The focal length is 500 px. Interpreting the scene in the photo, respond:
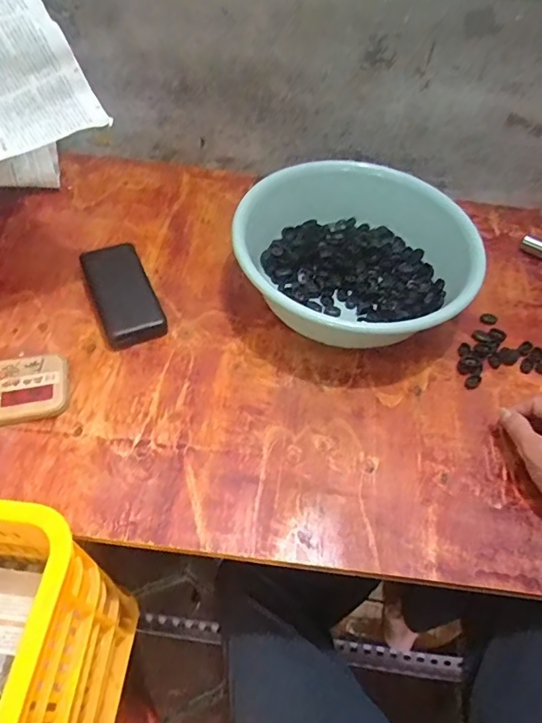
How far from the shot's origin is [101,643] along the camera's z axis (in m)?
0.54

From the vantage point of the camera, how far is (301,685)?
56.8cm

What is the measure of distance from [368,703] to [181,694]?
20.86 inches

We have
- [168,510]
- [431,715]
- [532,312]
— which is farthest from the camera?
[431,715]

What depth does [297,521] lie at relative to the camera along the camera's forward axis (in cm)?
49.8

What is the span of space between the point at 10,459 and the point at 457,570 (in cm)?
45.8

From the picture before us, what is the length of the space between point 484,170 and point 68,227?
65.9cm

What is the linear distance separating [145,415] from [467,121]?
590 mm

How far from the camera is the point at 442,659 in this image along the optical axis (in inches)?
36.23

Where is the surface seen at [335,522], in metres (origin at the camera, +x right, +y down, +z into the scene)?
(0.064, 0.160, 0.501)

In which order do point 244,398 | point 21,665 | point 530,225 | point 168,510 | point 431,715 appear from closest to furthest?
1. point 21,665
2. point 168,510
3. point 244,398
4. point 530,225
5. point 431,715

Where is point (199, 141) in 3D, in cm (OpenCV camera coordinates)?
(-11.3, -34.7, 79.6)

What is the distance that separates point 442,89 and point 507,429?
47.2 cm

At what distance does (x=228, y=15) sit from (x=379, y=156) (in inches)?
11.77

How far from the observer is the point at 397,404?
584mm

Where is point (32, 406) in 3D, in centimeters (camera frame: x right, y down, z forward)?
(-25.5, 4.8, 53.8)

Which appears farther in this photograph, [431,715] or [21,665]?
[431,715]

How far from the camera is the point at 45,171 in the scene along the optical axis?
0.74m

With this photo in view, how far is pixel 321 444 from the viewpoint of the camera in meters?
0.55

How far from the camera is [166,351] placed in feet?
2.00

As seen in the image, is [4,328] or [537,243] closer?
[4,328]

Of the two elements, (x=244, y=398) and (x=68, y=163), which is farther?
(x=68, y=163)

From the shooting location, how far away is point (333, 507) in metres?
0.51
